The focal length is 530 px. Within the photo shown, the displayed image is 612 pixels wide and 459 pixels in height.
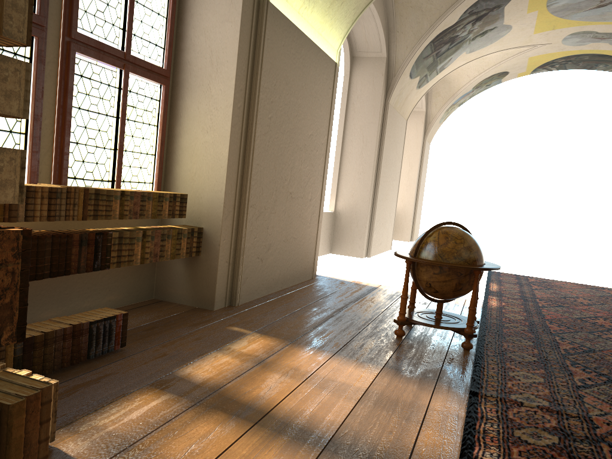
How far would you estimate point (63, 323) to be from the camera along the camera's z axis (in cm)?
426

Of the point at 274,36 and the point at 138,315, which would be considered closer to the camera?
the point at 138,315

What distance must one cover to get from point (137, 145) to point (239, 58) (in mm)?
1623

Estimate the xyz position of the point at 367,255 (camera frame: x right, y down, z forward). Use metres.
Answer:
(1.67, 0.42, 14.46)

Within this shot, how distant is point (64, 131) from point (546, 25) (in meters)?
15.3

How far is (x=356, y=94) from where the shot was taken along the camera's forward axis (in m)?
13.9

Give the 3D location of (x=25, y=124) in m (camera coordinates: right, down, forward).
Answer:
(-2.52, -1.04, 4.77)

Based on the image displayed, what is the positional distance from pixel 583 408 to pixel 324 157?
20.6ft

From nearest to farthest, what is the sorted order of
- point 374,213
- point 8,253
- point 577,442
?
point 8,253
point 577,442
point 374,213

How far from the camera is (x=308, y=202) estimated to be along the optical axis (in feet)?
30.2

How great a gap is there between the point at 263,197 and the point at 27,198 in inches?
145

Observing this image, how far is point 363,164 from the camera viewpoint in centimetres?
1395

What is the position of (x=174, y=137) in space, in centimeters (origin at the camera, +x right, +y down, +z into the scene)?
(-168, -131, 676)

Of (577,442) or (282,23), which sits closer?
(577,442)

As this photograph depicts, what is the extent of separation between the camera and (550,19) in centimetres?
1535

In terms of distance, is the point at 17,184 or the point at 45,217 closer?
the point at 17,184

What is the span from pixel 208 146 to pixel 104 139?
130 centimetres

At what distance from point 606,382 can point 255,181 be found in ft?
15.4

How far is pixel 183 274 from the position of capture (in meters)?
6.82

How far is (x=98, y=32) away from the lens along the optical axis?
5.45m

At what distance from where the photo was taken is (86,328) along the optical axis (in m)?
4.36

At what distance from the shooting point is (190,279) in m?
6.79

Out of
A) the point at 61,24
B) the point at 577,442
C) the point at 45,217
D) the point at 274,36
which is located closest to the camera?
the point at 577,442
